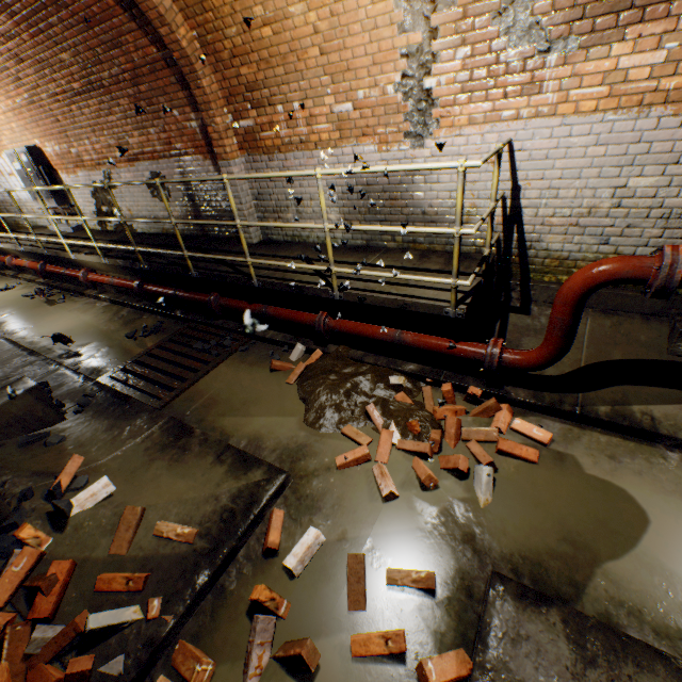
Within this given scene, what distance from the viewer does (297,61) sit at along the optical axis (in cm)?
397

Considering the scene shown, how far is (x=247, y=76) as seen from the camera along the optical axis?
438cm

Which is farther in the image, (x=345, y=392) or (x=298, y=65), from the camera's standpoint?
(x=298, y=65)

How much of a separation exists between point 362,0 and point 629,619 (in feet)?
17.3

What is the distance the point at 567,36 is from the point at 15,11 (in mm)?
7054

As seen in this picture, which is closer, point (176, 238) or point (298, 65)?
point (298, 65)

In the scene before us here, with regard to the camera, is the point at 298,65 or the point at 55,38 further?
the point at 55,38

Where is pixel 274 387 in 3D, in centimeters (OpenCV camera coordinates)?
(-81, 56, 414)

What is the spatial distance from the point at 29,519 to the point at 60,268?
24.2 ft

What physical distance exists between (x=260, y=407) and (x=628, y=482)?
3392mm

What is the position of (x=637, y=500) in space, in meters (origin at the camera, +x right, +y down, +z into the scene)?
(2.20, 1.18, 2.53)

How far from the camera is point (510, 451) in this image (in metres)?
2.93

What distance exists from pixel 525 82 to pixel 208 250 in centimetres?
485

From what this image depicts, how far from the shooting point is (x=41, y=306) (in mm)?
7398

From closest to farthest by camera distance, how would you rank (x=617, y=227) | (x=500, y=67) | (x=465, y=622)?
(x=465, y=622), (x=500, y=67), (x=617, y=227)

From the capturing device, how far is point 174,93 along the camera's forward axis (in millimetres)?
5090

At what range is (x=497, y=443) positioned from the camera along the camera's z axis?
3037mm

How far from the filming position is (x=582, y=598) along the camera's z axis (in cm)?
210

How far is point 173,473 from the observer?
305 cm

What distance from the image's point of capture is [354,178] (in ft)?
14.8

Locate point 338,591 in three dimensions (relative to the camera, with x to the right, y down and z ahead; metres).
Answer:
(-0.02, 1.68, 2.28)

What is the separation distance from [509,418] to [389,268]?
215 cm

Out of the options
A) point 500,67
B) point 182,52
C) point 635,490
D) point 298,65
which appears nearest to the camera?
point 635,490
